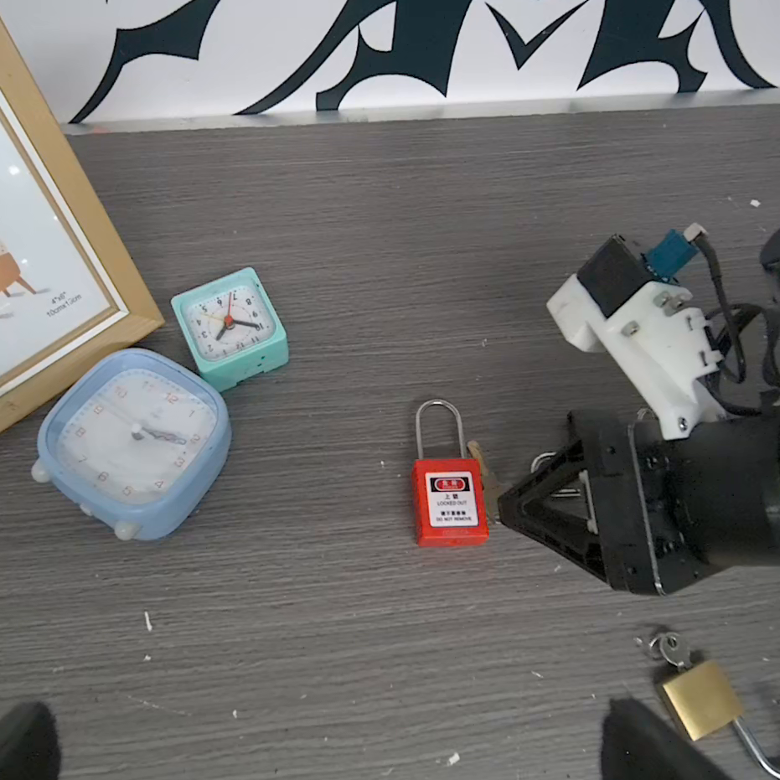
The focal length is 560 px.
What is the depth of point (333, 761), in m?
0.290
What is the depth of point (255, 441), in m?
0.361
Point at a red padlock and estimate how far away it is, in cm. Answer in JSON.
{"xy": [449, 507], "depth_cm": 32.4}
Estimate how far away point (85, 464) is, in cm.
31.0
